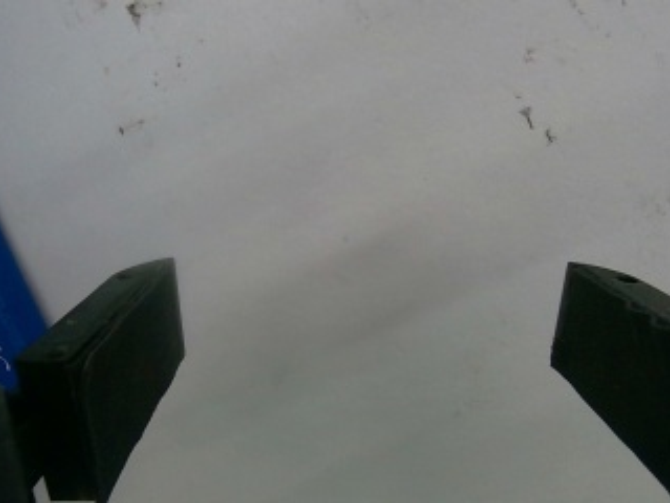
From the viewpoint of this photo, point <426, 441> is 16.6 centimeters away.
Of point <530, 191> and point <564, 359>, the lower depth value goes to point <564, 359>.
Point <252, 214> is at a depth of 16.4 centimeters.
